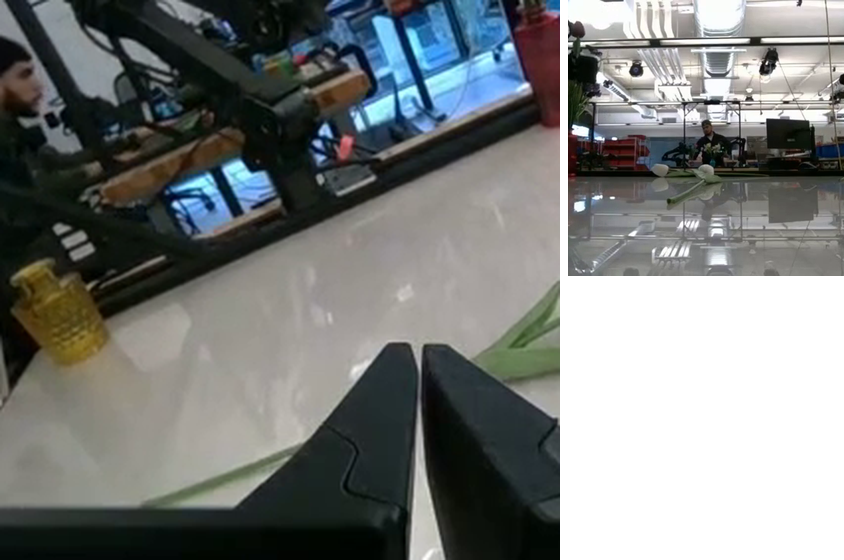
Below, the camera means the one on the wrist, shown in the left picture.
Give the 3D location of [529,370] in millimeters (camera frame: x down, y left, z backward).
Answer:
(51, -140, -345)

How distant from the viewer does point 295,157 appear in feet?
2.368

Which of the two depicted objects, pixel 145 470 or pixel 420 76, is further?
pixel 420 76

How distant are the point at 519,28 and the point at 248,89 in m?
0.289

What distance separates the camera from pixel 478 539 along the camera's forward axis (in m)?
0.072

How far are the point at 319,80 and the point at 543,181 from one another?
1.314 metres

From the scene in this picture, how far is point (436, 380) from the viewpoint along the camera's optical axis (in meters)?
0.088

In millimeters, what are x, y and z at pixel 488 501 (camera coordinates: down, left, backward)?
(24, -23, -68)

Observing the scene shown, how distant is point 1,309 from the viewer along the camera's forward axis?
754 millimetres

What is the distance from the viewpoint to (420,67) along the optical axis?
12.568 feet

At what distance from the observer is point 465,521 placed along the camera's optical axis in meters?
0.076

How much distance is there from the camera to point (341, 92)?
1.689m

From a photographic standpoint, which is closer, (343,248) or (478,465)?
(478,465)

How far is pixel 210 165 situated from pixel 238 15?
1.102 meters

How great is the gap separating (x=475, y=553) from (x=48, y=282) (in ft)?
2.137

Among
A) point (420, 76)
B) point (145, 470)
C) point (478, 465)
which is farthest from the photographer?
point (420, 76)

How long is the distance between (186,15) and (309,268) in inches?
13.28

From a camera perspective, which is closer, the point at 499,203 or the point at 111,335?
the point at 499,203

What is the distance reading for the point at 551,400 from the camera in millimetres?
321

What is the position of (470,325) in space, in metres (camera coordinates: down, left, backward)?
(0.031, -0.128, -0.420)

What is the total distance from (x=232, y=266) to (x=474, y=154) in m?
0.306

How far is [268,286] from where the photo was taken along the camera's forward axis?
0.650m

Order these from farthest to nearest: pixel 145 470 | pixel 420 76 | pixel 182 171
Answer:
pixel 420 76, pixel 182 171, pixel 145 470
